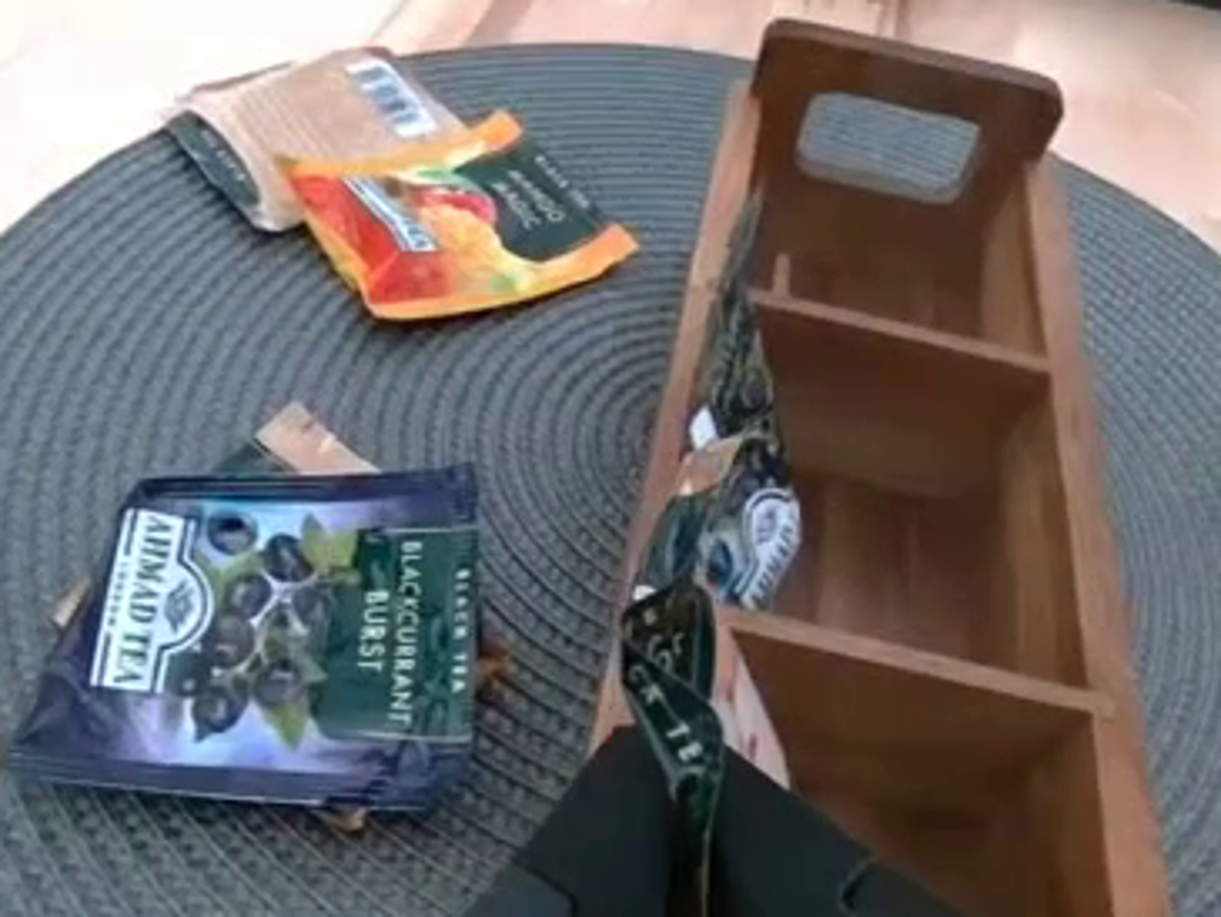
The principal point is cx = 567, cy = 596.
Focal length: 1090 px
Please state where the dark blue sachet is relative to the camera as three numbers (x, y, z) in cm, using axes x forward, y left, z up.
18.9, 5.3, -0.6

